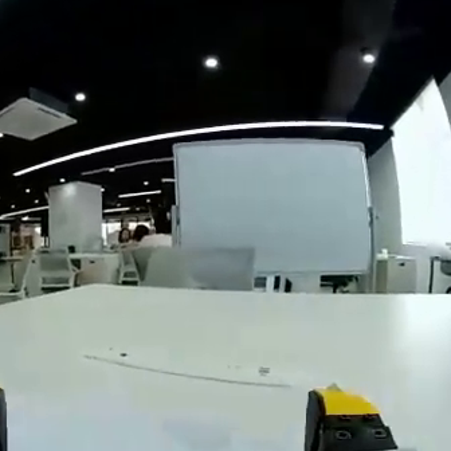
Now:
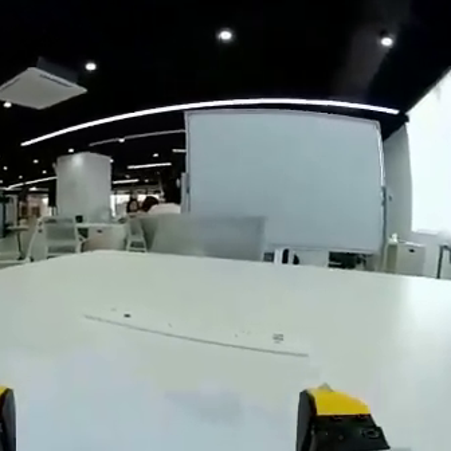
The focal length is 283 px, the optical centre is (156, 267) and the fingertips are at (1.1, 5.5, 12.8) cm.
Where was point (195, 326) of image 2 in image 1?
[190, 363]
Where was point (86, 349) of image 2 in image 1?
[87, 388]
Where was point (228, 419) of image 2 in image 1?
out of view
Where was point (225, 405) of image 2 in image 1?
[220, 438]
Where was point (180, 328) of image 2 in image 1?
[175, 365]
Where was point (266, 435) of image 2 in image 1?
out of view
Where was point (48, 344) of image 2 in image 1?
[51, 383]
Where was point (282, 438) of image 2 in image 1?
out of view
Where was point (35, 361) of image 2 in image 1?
[36, 395]
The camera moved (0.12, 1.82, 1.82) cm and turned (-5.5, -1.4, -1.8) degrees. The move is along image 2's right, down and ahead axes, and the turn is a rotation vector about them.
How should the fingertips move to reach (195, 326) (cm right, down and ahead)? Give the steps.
Match in image 1: (190, 363)
Lens distortion: small
With the camera's turn undone = (190, 363) rotated by (5.5, 1.4, 1.8) degrees = (193, 335)
Parallax in y = 335 − 326 = 9 px, too small to triangulate
Depth by eye ≈ 35.1 cm
Right of the camera ≈ 5.0 cm
Down from the camera ≈ 7.5 cm
From the fingertips = (right, down, depth) − fingertips = (5.0, 7.5, 35.1) − (1.1, 5.5, 12.8) = (3.9, 2.0, 22.3) cm
Between the fingers? no
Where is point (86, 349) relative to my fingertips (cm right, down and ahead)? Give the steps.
Match in image 1: (87, 388)
Lens distortion: too large to triangulate
Depth by eye ≈ 28.6 cm
Right of the camera ≈ -7.4 cm
Down from the camera ≈ 8.8 cm
From the fingertips = (right, down, depth) − fingertips = (-7.4, 8.8, 28.6) − (1.1, 5.5, 12.8) = (-8.5, 3.3, 15.8) cm
Between the fingers? no
